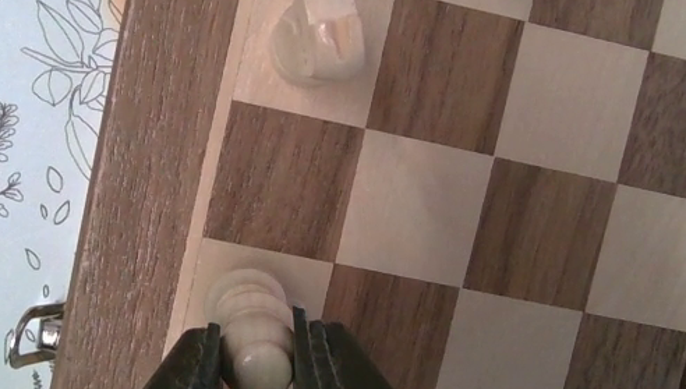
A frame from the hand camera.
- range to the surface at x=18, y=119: 139 millimeters
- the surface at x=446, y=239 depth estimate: 140 millimeters
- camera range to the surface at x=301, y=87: 128 millimeters
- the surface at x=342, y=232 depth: 135 millimeters
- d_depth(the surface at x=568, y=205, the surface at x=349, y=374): 69 millimeters
